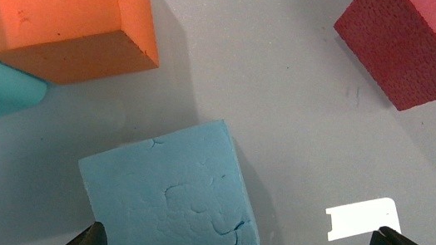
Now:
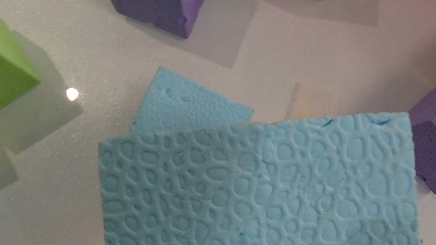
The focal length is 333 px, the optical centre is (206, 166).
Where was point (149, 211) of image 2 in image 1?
moved
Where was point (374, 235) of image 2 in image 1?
moved
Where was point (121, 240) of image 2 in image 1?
moved
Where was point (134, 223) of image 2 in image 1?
moved
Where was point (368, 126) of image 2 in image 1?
moved
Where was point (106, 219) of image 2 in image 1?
moved
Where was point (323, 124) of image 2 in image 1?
moved
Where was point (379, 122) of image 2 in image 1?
moved
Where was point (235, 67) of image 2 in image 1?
out of view
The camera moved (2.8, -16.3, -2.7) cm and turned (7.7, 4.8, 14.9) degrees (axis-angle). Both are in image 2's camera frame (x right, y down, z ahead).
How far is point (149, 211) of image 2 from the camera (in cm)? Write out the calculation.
Match in image 1: it moved, so can't triangulate
Depth by eye: about 6.3 cm
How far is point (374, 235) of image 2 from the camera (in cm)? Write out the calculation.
Match in image 1: it moved, so can't triangulate
Depth by eye: about 6.3 cm
